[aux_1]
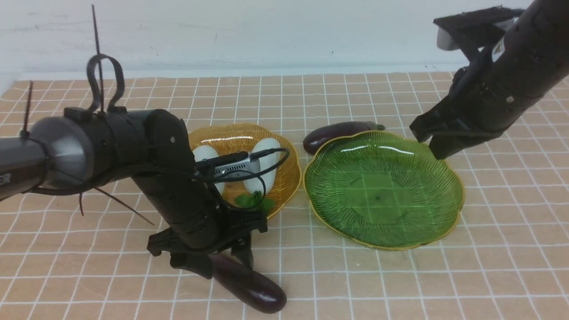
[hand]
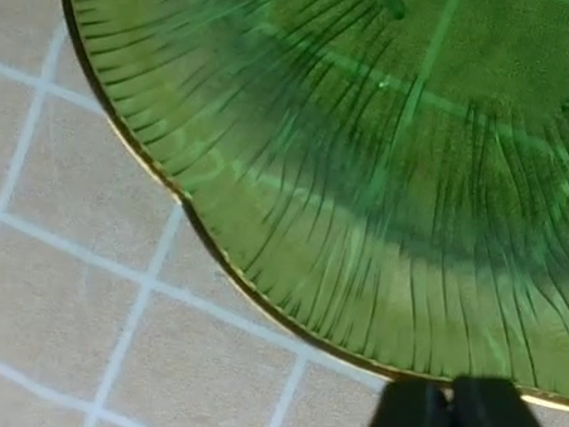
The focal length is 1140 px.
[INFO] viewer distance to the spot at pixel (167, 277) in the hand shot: 33 centimeters
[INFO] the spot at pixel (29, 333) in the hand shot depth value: 34 centimeters
